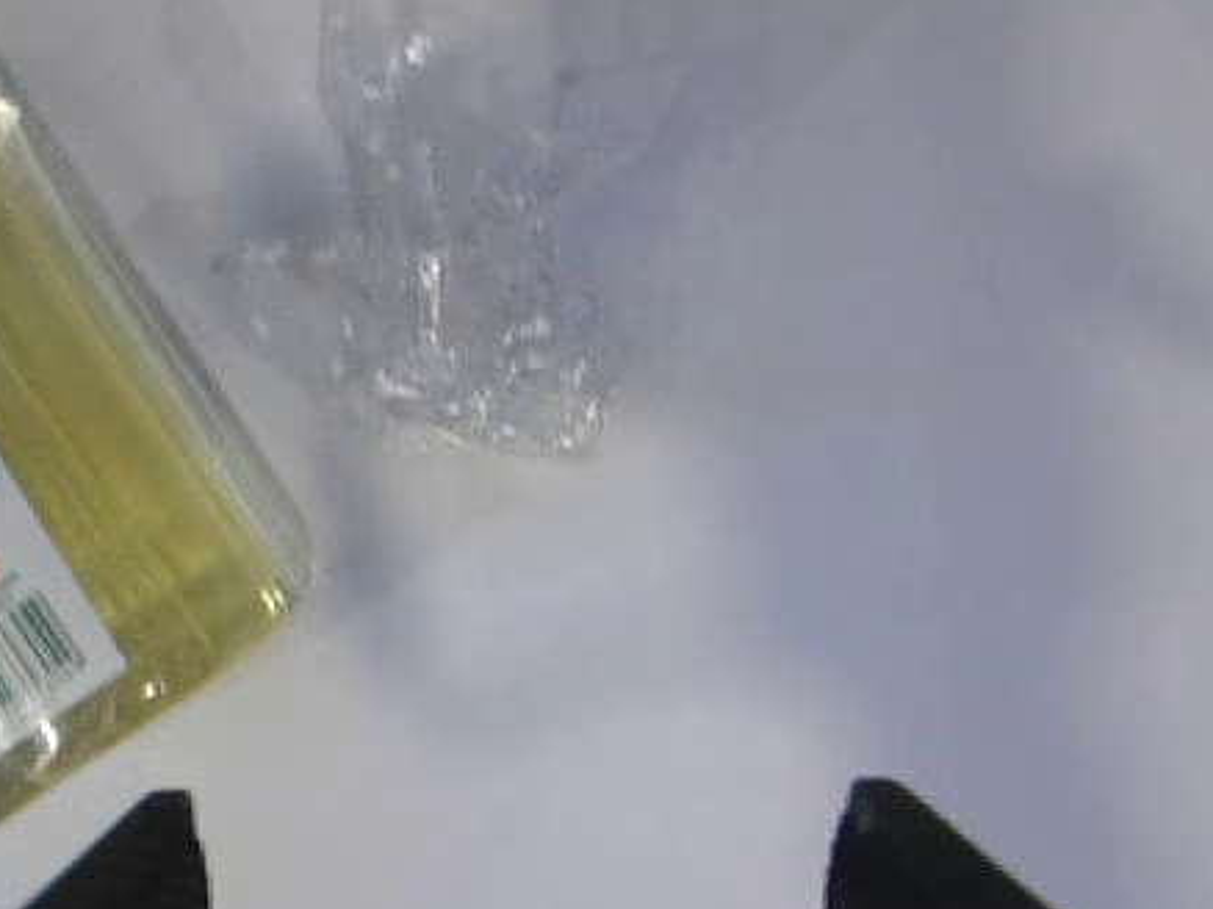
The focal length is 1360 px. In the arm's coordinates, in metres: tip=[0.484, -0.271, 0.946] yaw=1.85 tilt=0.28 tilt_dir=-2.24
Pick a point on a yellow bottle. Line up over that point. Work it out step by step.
Yellow bottle: at (45, 536)
Where the gripper would land: (620, 517)
Offset right in the image ~ -0.090 m
Offset up in the image ~ 0.005 m
Image right, in the arm's axes = (cos(yaw), sin(yaw)) = (cos(1.85), sin(1.85)) = (-0.276, 0.961)
Image up, in the arm's axes = (-sin(yaw), cos(yaw)) = (-0.961, -0.276)
Move = offset right * image right + offset up * image up = -0.090 * (-0.276, 0.961) + 0.005 * (-0.961, -0.276) = (0.020, -0.088) m
Goal = tip + move = (0.484, -0.271) + (0.020, -0.088) = (0.504, -0.359) m
Length of the move = sqrt(0.020**2 + (-0.088)**2) = 0.090 m
Lined up already (within 0.02 m)? 0.090 >= 0.02, so no
